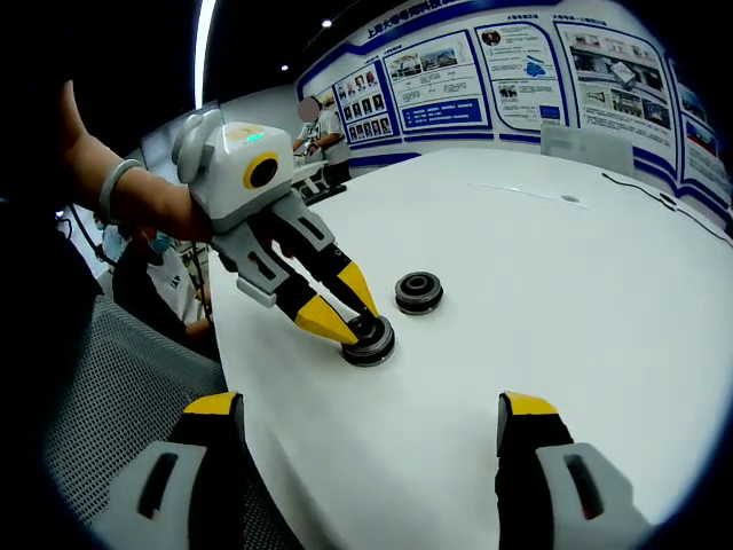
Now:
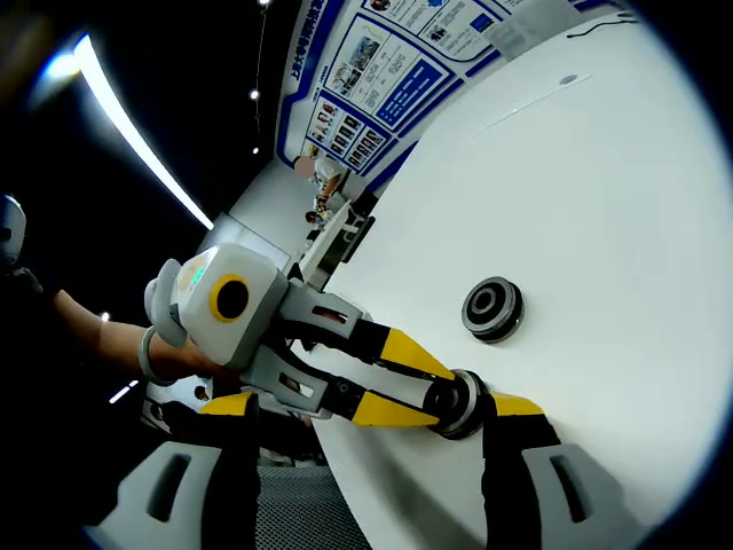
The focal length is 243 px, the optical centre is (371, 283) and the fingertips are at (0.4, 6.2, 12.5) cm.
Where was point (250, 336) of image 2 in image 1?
[247, 209]
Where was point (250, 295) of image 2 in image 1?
[273, 178]
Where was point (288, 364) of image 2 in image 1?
[260, 247]
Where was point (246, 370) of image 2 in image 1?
[222, 235]
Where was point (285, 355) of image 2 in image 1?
[261, 239]
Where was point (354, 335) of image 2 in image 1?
[323, 252]
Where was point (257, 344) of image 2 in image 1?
[243, 219]
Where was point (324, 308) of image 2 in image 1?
[308, 222]
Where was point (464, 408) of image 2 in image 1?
[375, 341]
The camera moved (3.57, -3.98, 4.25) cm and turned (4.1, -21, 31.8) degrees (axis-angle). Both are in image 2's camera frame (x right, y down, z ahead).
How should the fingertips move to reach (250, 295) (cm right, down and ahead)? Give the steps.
In image 1: (273, 178)
Lens distortion: too large to triangulate
Depth ~ 13.7 cm
Right of the camera ~ -7.5 cm
Down from the camera ~ 0.7 cm
From the fingertips = (right, down, depth) - fingertips = (-7.5, 0.7, 13.7) - (0.4, 6.2, 12.5) = (-7.9, -5.5, 1.2) cm
Between the fingers? no
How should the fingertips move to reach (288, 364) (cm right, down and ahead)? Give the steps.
In image 1: (260, 247)
Lens distortion: small
Corrected for the turn = (260, 247) rotated by (-4.1, 21, -31.8) degrees = (355, 301)
Shift in x = 355 - 288 = 67 px
Pixels from centre = 355 - 371 = -16 px
Depth = (focal length * move right - pixels from centre * move ahead) / shift = (243 * 3.57 - (-16) * 4.25) / 67 = (867.51 - (-68)) / 67 = 935.51 / 67 = 14.0 cm
Right of the camera ~ -5.2 cm
Down from the camera ~ 5.1 cm
From the fingertips = (right, down, depth) - fingertips = (-5.2, 5.1, 14.0) - (0.4, 6.2, 12.5) = (-5.6, -1.1, 1.5) cm
Between the fingers? no
